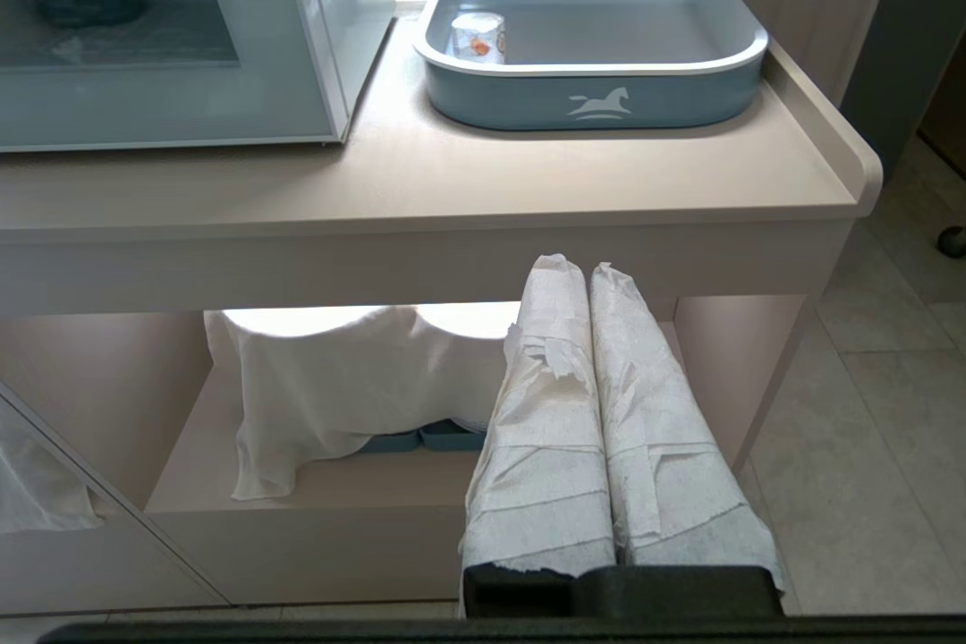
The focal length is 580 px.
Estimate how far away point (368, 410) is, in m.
0.775
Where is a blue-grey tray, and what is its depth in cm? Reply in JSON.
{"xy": [592, 95], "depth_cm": 51.2}
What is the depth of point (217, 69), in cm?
45.5
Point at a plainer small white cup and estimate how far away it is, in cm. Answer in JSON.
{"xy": [477, 35], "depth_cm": 54.6}
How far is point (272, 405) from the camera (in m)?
0.765
